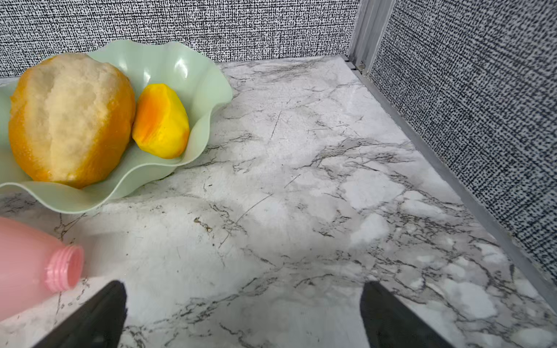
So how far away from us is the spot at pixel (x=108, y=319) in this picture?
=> About 0.08 m.
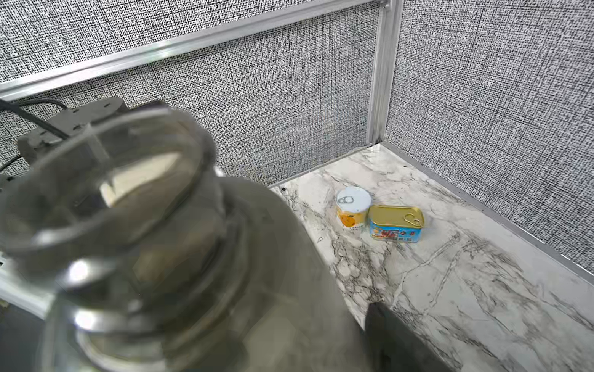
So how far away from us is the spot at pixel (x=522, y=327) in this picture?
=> About 0.46 m.
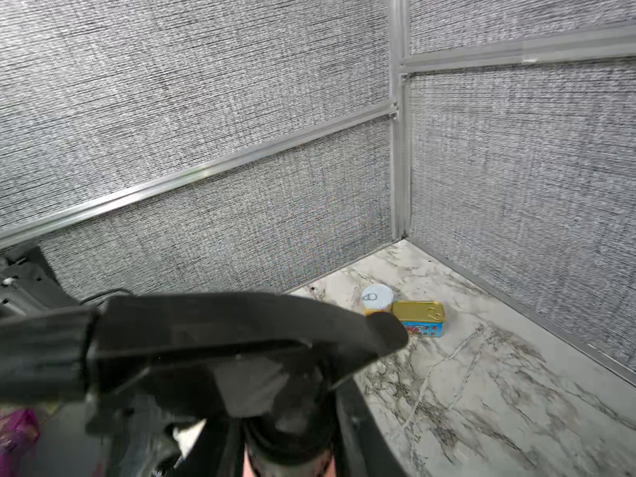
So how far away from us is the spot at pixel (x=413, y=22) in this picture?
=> About 0.63 m.
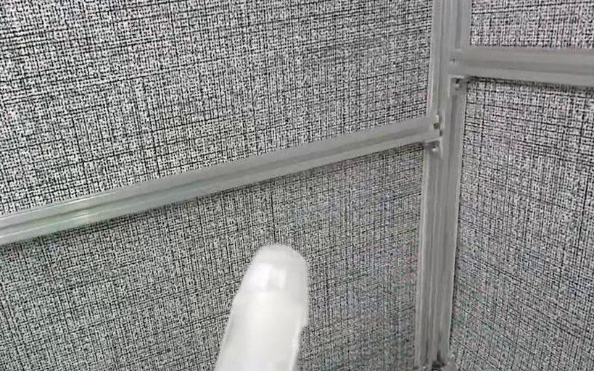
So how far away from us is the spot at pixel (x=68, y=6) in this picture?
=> About 0.52 m.
